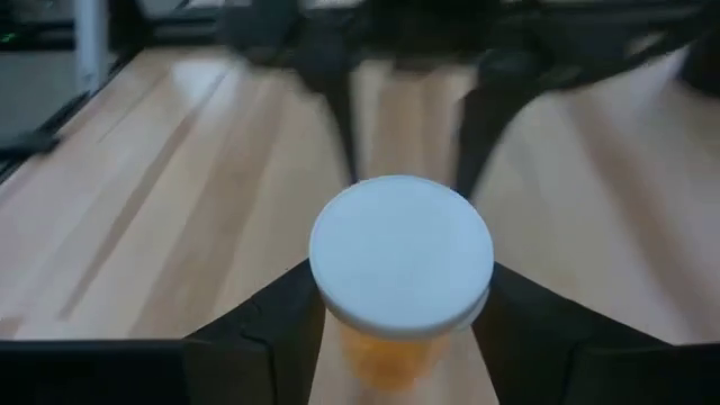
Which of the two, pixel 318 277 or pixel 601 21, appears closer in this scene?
pixel 318 277

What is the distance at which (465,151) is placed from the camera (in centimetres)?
18.8

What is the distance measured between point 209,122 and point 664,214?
38.2 cm

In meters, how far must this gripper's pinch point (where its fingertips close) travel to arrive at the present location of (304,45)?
0.106

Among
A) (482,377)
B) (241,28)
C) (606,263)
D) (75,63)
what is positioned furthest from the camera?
(75,63)

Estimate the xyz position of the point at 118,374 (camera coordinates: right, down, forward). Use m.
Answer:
(-0.024, 0.017, 0.036)

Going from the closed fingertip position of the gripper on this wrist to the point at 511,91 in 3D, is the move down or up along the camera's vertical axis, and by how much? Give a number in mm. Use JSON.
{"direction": "up", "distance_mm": 69}

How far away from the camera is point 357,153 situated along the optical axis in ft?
0.580

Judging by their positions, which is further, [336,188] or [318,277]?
[336,188]

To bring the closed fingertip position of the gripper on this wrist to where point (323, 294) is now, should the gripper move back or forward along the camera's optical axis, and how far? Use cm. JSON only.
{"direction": "back", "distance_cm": 2.6}

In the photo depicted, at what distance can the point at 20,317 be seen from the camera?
0.735ft

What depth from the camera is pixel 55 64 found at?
0.455 meters

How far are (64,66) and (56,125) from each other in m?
0.142

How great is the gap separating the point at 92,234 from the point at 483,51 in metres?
0.288

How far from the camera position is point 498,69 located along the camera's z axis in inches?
6.56

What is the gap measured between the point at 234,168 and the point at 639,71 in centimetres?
41.3

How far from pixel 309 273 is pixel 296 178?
0.704ft

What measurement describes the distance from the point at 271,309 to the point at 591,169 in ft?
0.959

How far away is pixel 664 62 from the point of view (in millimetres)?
382

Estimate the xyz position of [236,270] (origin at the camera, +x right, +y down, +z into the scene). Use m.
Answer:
(-0.081, 0.043, 0.239)

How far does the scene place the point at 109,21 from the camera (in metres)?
0.434

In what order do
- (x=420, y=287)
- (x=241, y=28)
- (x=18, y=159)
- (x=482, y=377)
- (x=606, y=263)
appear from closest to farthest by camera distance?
(x=420, y=287) → (x=241, y=28) → (x=482, y=377) → (x=606, y=263) → (x=18, y=159)

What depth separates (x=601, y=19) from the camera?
15.7 cm

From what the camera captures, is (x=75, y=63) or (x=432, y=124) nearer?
(x=432, y=124)

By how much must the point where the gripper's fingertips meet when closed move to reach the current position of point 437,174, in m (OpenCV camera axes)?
(0.049, -0.042, 0.180)

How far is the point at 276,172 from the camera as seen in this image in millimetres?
302

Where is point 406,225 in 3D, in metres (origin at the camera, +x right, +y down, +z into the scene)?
(0.011, 0.005, 0.092)
